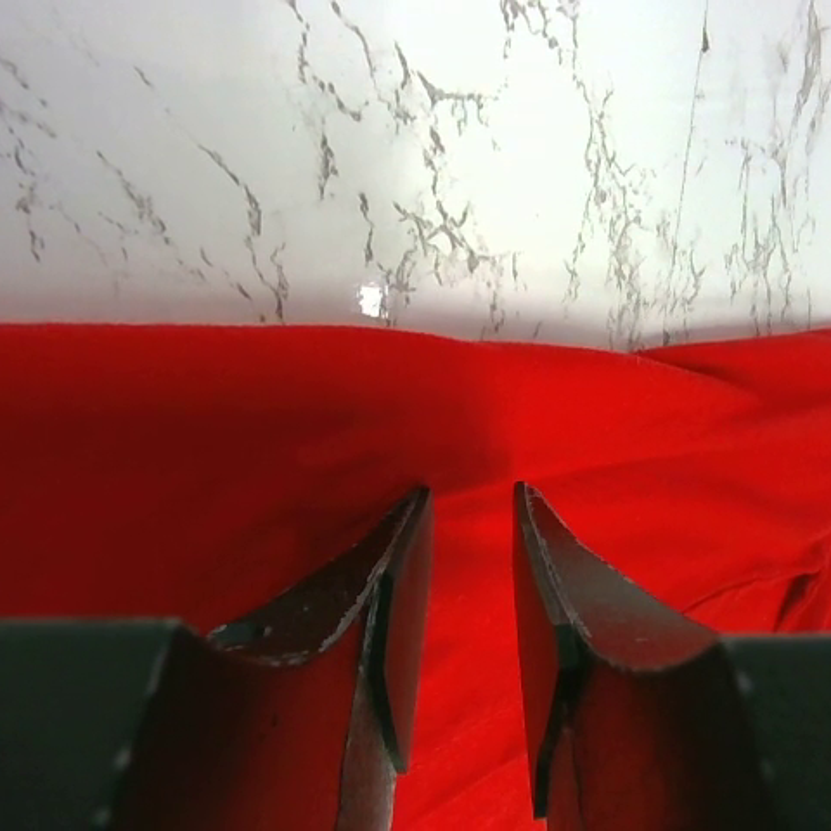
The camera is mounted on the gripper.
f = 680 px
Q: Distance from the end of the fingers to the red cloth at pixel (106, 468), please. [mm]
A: 73 millimeters.
